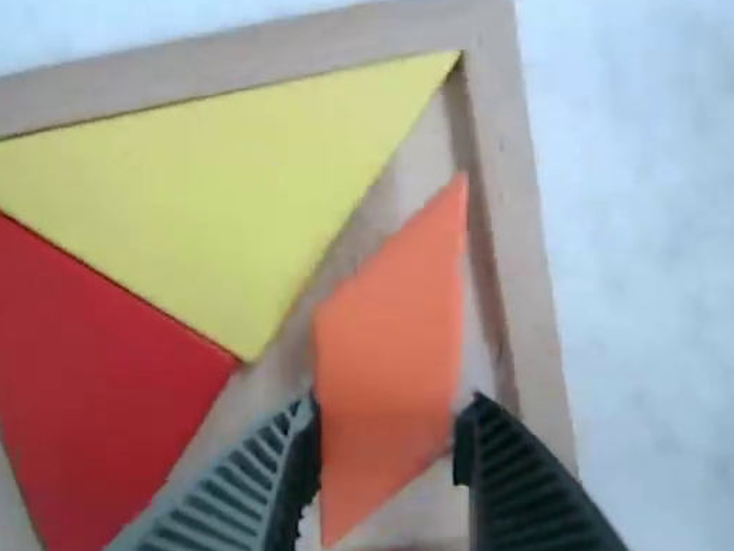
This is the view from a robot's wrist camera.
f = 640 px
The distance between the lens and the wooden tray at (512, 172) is 123 mm.
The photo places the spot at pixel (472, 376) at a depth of 131 mm.
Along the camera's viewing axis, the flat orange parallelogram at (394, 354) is 113 mm out.
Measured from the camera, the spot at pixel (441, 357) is 112 mm away.
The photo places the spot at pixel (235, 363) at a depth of 126 mm.
